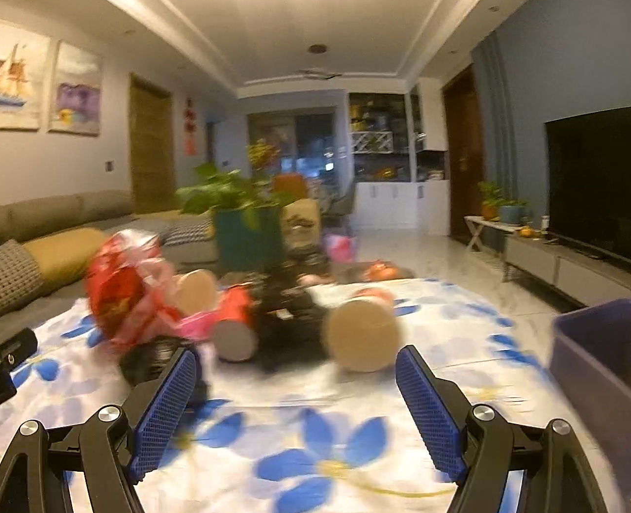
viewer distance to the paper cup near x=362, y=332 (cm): 24.5
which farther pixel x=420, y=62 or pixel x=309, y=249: pixel x=420, y=62
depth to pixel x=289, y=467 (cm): 16.7
